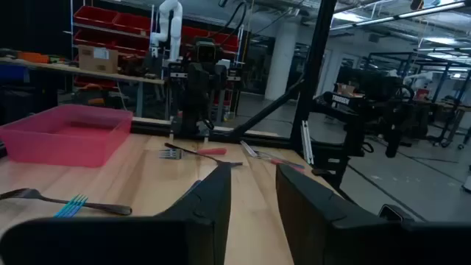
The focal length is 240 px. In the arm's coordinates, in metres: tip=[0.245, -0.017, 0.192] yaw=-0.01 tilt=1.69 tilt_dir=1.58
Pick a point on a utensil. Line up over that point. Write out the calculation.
Utensil: pixel (23, 193)
Going straight down, the gripper lands: below the image
Error right in the image ≈ -0.310 m
Error up in the image ≈ 0.227 m
Image right, in the arm's axes = (cos(yaw), sin(yaw)) = (cos(-0.01), sin(-0.01)) = (1.000, -0.010)
Image up, in the arm's axes = (-sin(yaw), cos(yaw)) = (0.010, 1.000)
Move = error right * image right + error up * image up = -0.310 * (1.000, -0.010) + 0.227 * (0.010, 1.000) = (-0.308, 0.230) m
Target = tip + move = (0.245, -0.017) + (-0.308, 0.230) = (-0.063, 0.213) m
Distance to move = sqrt((-0.308)^2 + 0.230^2) = 0.384 m
Lined up already (within 0.02 m)? 0.384 >= 0.02, so no
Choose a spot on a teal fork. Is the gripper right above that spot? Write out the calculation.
Teal fork: pixel (69, 210)
Going straight down, the gripper lands: below the image
Error right in the image ≈ -0.236 m
Error up in the image ≈ 0.219 m
Image right, in the arm's axes = (cos(yaw), sin(yaw)) = (cos(-0.01), sin(-0.01)) = (1.000, -0.010)
Image up, in the arm's axes = (-sin(yaw), cos(yaw)) = (0.010, 1.000)
Move = error right * image right + error up * image up = -0.236 * (1.000, -0.010) + 0.219 * (0.010, 1.000) = (-0.234, 0.221) m
Target = tip + move = (0.245, -0.017) + (-0.234, 0.221) = (0.011, 0.204) m
Distance to move = sqrt((-0.234)^2 + 0.221^2) = 0.322 m
Lined up (within 0.02 m)? 0.322 >= 0.02, so no
